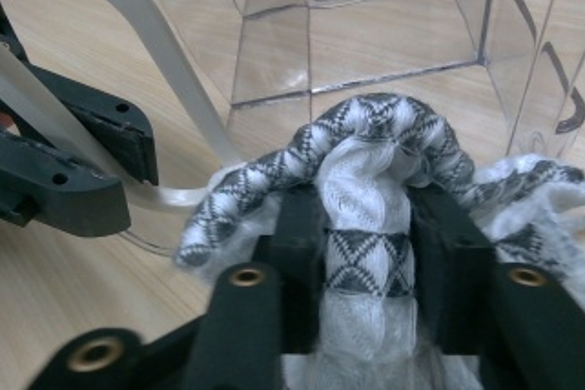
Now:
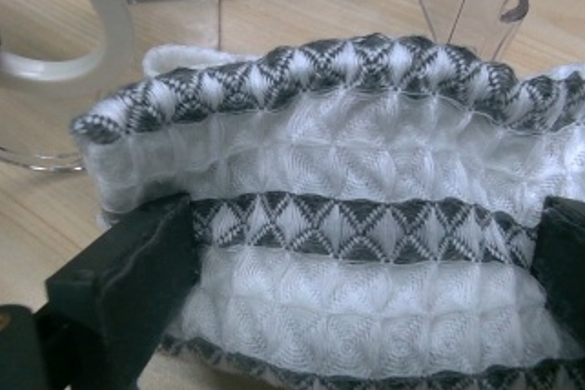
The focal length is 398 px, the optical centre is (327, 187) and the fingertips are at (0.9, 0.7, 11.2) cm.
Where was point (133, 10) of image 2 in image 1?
[242, 114]
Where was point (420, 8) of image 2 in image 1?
[492, 89]
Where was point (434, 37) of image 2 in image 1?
[506, 118]
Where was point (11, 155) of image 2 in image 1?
[164, 251]
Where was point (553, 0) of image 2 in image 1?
out of view
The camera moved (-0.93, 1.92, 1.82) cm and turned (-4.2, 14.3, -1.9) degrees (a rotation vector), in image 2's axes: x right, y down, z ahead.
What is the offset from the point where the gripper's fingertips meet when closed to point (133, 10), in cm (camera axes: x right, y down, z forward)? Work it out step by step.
Match in image 1: (242, 114)
Lens distortion: small
Without the rotation = (242, 114) rotated by (4.2, -14.3, 1.9) degrees = (131, 70)
Parallax in y = 70 - 10 = 60 px
Pixels from centre = 70 - 187 = -117 px
Depth = (focal length * move down - pixels from centre * move ahead) / parallax = (398 * 1.92 - (-117) * 1.82) / 60 = (764.16 - (-212.94)) / 60 = 977.1 / 60 = 16.3 cm
Right of the camera ≈ -8.0 cm
Down from the camera ≈ -7.4 cm
From the fingertips = (right, down, depth) - fingertips = (-8.0, -7.4, 16.3) - (0.9, 0.7, 11.2) = (-8.9, -8.1, 5.1) cm
Between the fingers? no
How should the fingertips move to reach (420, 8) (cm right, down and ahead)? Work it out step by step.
Match in image 1: (492, 89)
Lens distortion: small
Without the rotation = (492, 89) rotated by (4.2, -14.3, 1.9) degrees = (390, 69)
Parallax in y = 69 - 8 = 61 px
Pixels from centre = 69 - 187 = -118 px
Depth = (focal length * move down - pixels from centre * move ahead) / parallax = (398 * 1.92 - (-118) * 1.82) / 61 = (764.16 - (-214.76)) / 61 = 978.92 / 61 = 16.0 cm
Right of the camera = (x - centre x) * depth / focal length = (420 - 327) * 16.0 / 398 = 3.7 cm
Down from the camera = (y - centre y) * depth / focal length = (8 - 187) * 16.0 / 398 = -7.2 cm
From the fingertips = (right, down, depth) - fingertips = (3.7, -7.2, 16.0) - (0.9, 0.7, 11.2) = (2.8, -7.9, 4.8) cm
Between the fingers? no
